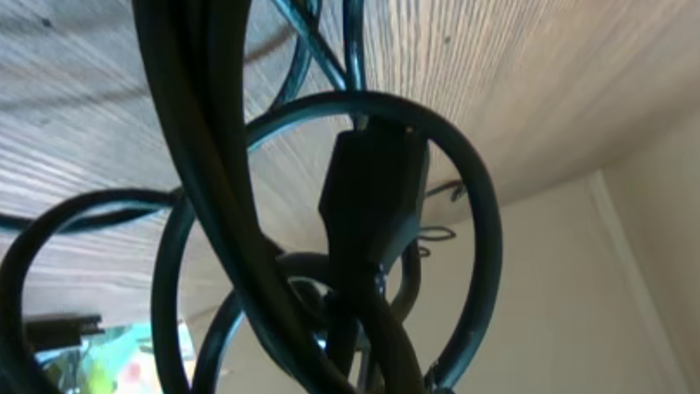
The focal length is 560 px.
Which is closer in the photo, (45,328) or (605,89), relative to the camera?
(605,89)

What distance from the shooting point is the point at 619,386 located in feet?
3.106

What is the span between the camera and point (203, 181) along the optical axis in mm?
90

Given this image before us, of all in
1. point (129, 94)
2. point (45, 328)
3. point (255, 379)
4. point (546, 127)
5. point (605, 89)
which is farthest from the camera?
point (255, 379)

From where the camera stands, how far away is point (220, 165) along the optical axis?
9.2 cm

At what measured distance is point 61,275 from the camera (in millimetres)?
408

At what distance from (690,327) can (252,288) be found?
3.298 feet

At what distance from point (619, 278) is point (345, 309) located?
3.270 feet

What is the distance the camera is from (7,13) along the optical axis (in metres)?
0.133

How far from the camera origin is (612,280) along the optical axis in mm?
969

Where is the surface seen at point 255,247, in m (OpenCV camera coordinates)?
(-0.015, 0.008, 0.092)

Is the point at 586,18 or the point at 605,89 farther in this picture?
the point at 605,89

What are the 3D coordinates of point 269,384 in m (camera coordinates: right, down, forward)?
(-0.132, 0.315, 0.955)

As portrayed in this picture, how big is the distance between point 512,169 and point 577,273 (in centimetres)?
46.9

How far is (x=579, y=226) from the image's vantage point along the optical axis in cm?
98.1

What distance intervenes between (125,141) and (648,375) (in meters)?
1.021

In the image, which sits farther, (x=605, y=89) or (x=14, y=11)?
(x=605, y=89)

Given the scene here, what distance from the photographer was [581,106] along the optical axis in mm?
407

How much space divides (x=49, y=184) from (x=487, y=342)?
0.842 metres

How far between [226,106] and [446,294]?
2.974 ft

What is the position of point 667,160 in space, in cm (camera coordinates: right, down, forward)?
(46.1, -5.3, 76.7)

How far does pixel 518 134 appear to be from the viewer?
0.430 m

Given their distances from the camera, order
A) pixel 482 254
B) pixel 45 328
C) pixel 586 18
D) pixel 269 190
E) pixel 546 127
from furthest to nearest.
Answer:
pixel 45 328 → pixel 546 127 → pixel 269 190 → pixel 586 18 → pixel 482 254
